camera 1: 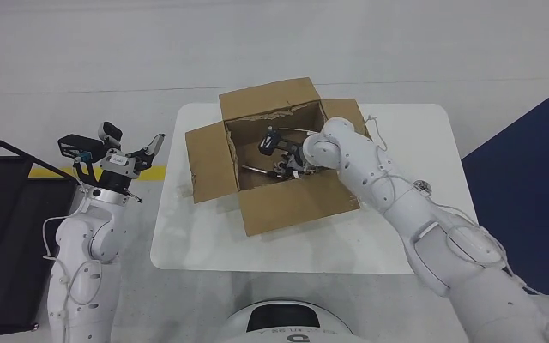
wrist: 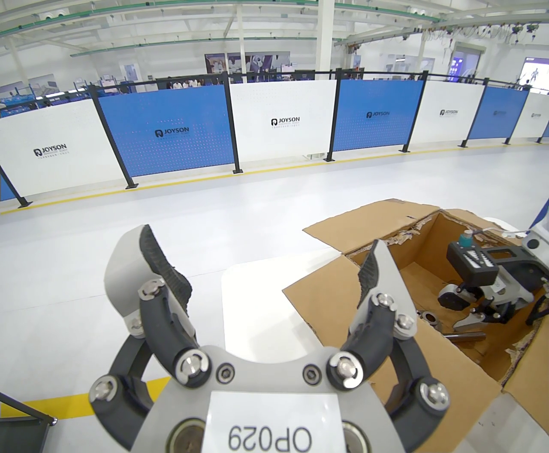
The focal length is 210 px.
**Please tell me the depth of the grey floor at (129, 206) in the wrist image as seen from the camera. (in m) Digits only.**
2.18

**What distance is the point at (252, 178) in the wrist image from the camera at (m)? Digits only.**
2.69

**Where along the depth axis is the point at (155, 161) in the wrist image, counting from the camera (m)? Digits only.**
2.55

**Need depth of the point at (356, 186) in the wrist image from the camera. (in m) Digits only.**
2.45

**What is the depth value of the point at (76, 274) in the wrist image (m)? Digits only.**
1.38

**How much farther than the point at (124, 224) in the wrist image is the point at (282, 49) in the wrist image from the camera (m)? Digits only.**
5.40

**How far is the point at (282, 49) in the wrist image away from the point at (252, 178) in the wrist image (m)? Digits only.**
7.64

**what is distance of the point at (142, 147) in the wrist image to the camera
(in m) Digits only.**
2.43

